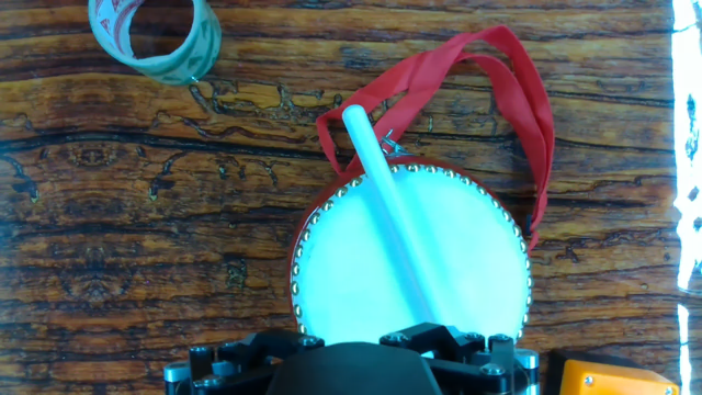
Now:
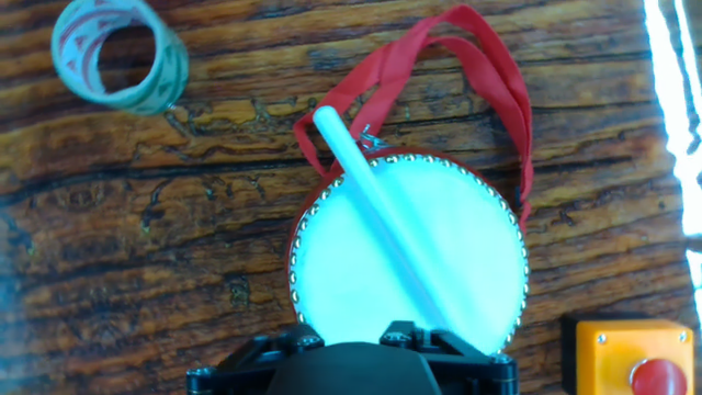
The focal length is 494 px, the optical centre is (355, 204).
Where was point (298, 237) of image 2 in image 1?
[308, 230]
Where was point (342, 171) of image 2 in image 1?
[363, 172]
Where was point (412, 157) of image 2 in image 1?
[434, 169]
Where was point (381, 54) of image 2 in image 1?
[414, 62]
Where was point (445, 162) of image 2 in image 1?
[465, 180]
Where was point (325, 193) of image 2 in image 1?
[341, 191]
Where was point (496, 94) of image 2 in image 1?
[522, 120]
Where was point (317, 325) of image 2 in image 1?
[313, 320]
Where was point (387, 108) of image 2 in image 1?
[412, 116]
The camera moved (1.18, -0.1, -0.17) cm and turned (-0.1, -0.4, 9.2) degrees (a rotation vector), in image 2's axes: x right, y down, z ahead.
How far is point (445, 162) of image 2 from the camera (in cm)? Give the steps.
Same point in image 1: (465, 180)
Lens distortion: small
Corrected for the turn = (465, 180) rotated by (0.1, 0.4, -9.2) degrees = (463, 162)
Disparity in x = 463 - 445 = 18 px
Pixels from centre = 463 - 355 = 108 px
Depth = (focal length · move right - pixels from centre · move ahead) / disparity = (494 · 1.18 - 108 · (-0.17)) / 18 = (582.92 - (-18.36)) / 18 = 601.28 / 18 = 33.4 cm
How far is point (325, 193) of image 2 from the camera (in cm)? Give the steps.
Same point in image 1: (341, 191)
Lens distortion: small
Corrected for the turn = (341, 191) rotated by (0.1, 0.4, -9.2) degrees = (342, 192)
Disparity in x = 342 - 325 = 17 px
Pixels from centre = 342 - 355 = -13 px
Depth = (focal length · move right - pixels from centre · move ahead) / disparity = (494 · 1.18 - (-13) · (-0.17)) / 17 = (582.92 - 2.21) / 17 = 580.71 / 17 = 34.2 cm
